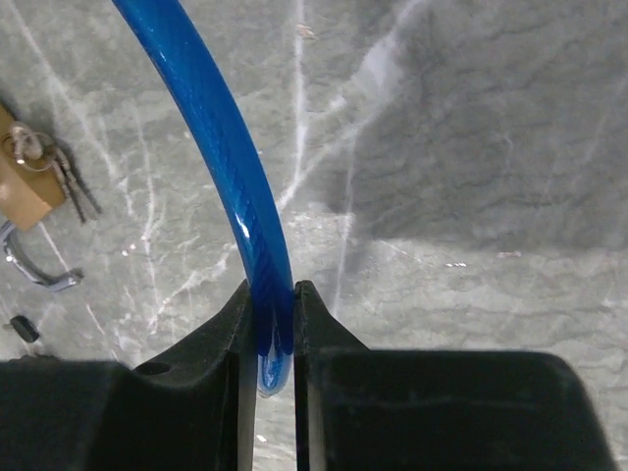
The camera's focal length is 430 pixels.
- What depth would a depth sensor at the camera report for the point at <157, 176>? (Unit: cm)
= 19.2
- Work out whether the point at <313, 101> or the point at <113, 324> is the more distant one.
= point at <113, 324>
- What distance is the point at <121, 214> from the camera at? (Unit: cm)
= 21.9
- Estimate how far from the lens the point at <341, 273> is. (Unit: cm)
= 17.3
